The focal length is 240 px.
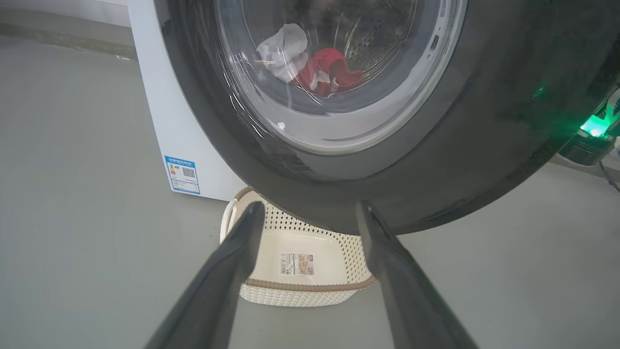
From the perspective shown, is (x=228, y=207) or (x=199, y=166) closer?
(x=228, y=207)

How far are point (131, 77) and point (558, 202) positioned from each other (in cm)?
181.3

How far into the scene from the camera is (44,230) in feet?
1.53

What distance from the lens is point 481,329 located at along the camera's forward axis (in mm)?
497

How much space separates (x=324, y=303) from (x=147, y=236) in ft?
1.33

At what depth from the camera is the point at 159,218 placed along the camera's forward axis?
21.79 inches

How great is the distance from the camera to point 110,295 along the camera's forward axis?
0.41m

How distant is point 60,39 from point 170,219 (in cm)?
98.9

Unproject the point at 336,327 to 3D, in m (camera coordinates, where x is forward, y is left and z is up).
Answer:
(0.456, -0.056, -0.309)

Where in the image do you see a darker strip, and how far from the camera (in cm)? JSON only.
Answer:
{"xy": [63, 41], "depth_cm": 89.4}

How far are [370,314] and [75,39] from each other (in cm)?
140.7

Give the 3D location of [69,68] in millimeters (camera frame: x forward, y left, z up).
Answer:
(881, 941, 403)

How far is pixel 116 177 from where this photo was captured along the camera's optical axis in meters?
0.61

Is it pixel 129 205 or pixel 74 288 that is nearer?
pixel 74 288

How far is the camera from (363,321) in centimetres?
47.2

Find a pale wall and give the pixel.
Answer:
(58, 4)

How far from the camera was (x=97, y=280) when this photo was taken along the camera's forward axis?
42.6cm

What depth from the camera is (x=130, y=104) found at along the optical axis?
809 mm
